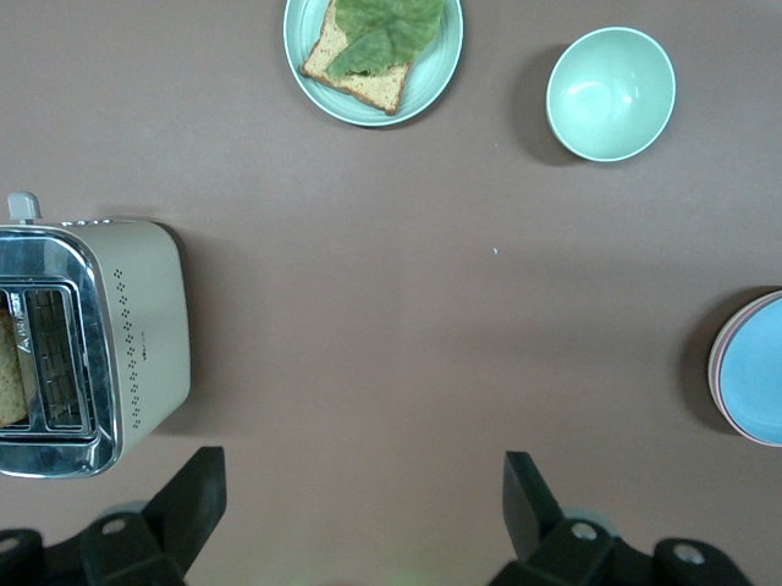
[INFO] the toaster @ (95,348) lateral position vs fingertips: left: 0.273 m
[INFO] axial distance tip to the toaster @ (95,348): 0.280 m
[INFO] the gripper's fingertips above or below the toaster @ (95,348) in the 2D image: below
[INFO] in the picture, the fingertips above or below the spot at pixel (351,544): above
